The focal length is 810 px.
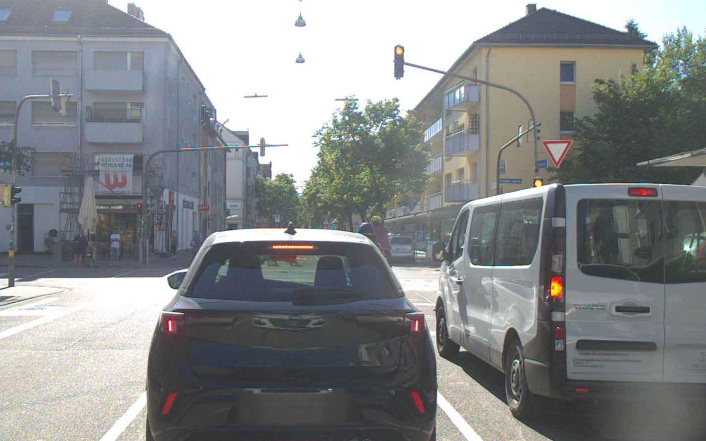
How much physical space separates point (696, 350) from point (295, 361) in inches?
141

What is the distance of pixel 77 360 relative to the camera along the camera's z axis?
31.6ft

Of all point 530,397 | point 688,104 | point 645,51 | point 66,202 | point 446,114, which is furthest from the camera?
point 446,114

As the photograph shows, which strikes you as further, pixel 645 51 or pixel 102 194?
pixel 645 51

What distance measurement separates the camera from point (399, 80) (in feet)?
73.4

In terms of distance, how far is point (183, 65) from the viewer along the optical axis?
5247 cm

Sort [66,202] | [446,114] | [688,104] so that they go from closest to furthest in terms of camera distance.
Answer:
[688,104] < [66,202] < [446,114]

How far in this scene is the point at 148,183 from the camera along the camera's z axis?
3963cm

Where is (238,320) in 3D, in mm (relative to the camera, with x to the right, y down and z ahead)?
(-645, 535, 4509)

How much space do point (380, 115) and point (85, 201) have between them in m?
22.6

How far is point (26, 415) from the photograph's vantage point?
6761 mm

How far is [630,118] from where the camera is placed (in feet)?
136

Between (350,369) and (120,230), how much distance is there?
145 feet

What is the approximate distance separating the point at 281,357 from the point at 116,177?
41.4 meters

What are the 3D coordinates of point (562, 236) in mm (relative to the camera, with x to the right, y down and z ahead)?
(1636, 119, 6403)

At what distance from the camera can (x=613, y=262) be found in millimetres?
6422

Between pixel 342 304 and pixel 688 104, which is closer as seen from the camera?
pixel 342 304

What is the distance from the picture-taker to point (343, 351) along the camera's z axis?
4.49 m

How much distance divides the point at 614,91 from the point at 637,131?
3.16m

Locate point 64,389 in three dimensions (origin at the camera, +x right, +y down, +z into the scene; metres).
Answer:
(-2.89, 1.62, 7.93)

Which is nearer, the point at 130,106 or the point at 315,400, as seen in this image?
the point at 315,400

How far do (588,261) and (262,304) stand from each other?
2942 mm

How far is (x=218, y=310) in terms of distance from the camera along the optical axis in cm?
449
